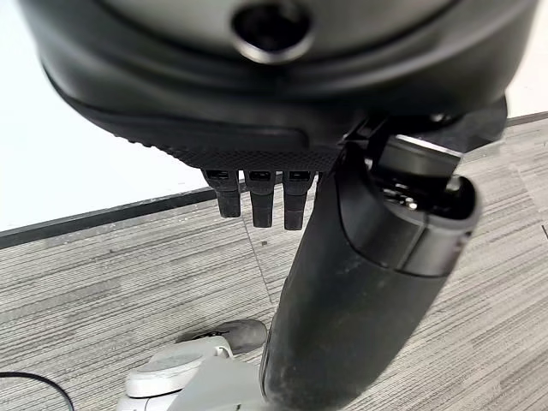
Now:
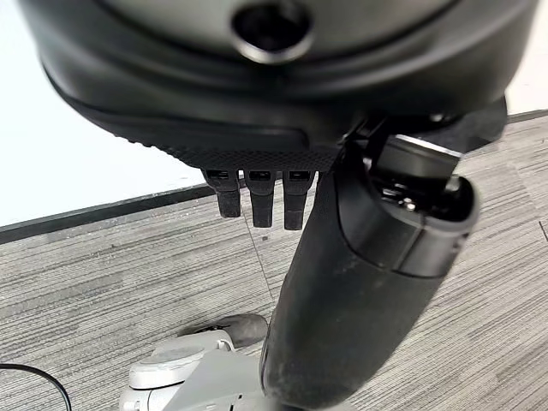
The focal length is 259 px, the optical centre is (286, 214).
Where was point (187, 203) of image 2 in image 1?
[186, 208]
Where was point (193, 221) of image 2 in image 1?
[192, 226]
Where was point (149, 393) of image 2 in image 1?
[146, 401]
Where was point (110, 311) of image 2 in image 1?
[107, 316]
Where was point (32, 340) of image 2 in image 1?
[30, 345]
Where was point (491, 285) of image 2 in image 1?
[494, 290]
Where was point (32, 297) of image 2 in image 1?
[29, 303]
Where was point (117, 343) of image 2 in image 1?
[115, 349]
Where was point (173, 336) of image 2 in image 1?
[171, 342]
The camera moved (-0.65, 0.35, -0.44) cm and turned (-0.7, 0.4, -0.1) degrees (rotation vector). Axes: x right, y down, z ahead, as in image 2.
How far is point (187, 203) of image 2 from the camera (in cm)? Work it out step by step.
In image 1: (186, 208)
Lens distortion: small
Corrected for the turn = (186, 208) rotated by (0.7, -0.4, 0.1) degrees = (184, 205)
Parallax in x = 184 - 187 = -3 px, too small to triangulate
Depth by eye: about 63.9 cm
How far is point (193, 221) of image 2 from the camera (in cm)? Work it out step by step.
In image 1: (192, 226)
Lens distortion: small
Corrected for the turn = (192, 226) rotated by (0.7, -0.4, 0.1) degrees = (190, 223)
Parallax in x = 190 - 193 = -3 px, too small to triangulate
Depth by eye: about 63.2 cm
